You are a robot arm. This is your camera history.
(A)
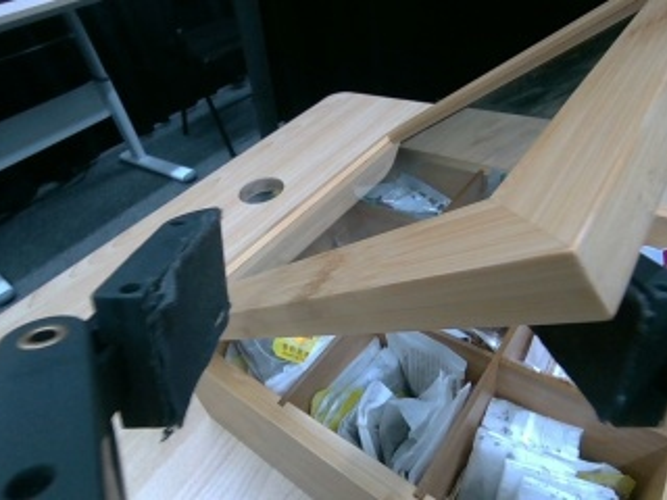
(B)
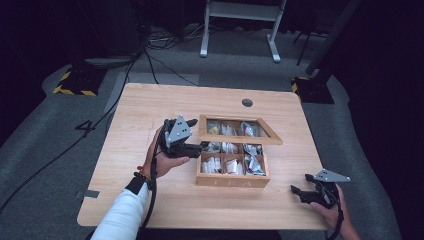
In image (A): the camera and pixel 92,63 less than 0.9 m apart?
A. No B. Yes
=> A
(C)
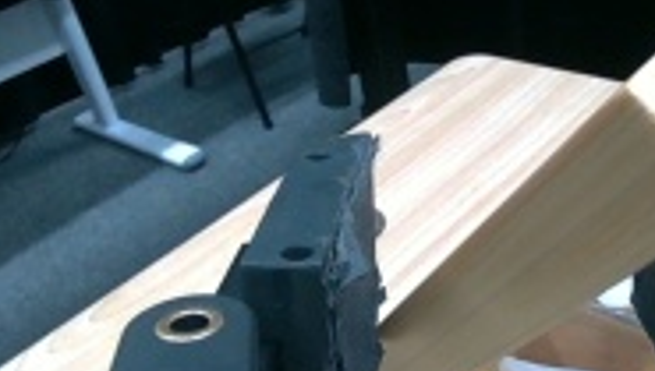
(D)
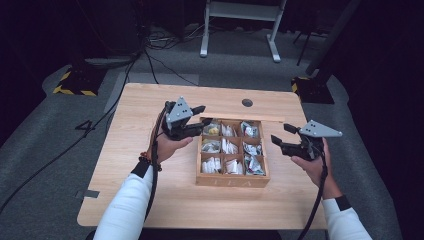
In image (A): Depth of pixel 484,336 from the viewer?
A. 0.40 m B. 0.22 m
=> B
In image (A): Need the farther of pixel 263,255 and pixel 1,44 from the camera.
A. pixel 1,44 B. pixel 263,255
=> A
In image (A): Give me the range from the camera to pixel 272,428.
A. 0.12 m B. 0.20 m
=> B
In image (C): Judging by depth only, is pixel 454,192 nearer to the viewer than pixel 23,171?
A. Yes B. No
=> A
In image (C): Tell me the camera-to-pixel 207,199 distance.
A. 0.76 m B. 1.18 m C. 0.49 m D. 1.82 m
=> D
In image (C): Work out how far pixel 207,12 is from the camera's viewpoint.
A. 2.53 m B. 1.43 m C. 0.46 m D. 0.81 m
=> A
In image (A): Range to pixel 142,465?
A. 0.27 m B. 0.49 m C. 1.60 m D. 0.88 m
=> A
